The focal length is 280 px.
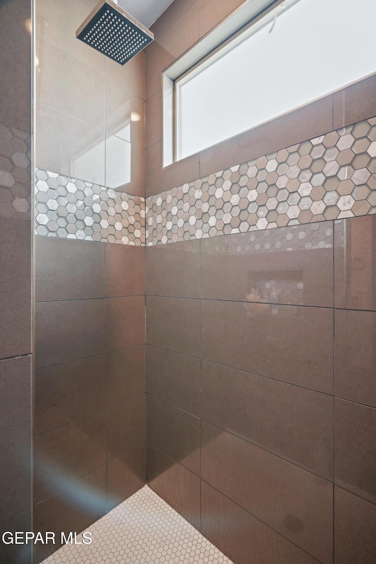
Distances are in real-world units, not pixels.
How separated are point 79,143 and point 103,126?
7.6 inches

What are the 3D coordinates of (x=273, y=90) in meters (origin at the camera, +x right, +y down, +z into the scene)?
(0.37, -0.83, 1.23)

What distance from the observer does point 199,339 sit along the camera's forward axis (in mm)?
1455

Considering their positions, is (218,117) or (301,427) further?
(218,117)

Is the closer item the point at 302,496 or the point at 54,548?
the point at 302,496

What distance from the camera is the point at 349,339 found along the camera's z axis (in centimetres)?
97

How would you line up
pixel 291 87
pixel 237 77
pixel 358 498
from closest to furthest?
pixel 358 498, pixel 291 87, pixel 237 77

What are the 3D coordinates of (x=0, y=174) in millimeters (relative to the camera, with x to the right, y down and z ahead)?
(-298, -172, 454)

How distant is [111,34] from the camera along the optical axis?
107cm

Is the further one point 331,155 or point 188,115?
point 188,115

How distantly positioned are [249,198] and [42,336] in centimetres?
112

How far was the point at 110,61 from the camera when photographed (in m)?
1.56

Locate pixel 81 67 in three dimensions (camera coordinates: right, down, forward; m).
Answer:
(-0.54, -1.09, 1.44)

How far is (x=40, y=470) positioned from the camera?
4.24 feet

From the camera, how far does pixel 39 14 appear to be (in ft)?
4.20

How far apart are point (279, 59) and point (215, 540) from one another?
7.31 ft

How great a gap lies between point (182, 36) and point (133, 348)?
1.75m

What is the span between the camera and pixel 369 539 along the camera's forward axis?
0.93 metres

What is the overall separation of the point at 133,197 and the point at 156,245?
0.32 m

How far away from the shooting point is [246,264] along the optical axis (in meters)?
1.24

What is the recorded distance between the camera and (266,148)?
3.84 ft

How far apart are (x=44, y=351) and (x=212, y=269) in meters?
0.87

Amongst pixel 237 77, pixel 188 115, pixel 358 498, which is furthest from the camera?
pixel 188 115
